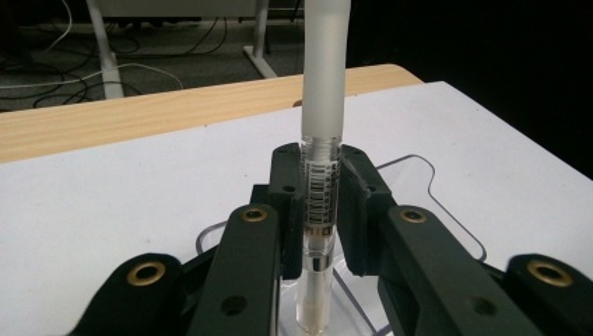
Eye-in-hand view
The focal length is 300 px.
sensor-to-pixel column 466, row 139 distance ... 38 cm.
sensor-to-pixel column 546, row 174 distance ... 36 cm.
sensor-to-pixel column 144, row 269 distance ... 6 cm.
